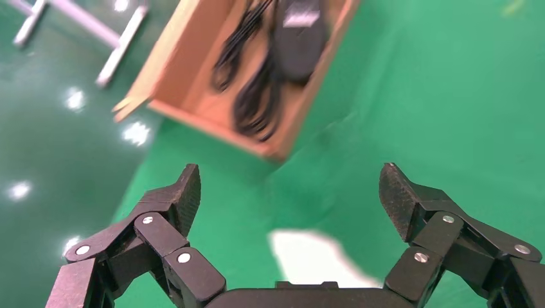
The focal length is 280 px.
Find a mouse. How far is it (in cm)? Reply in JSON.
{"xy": [299, 38], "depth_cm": 32.7}
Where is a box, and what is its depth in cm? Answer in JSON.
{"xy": [192, 95], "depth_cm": 37.4}
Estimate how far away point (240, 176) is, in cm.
33.2
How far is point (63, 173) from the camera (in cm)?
136.6
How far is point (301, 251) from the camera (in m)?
0.295
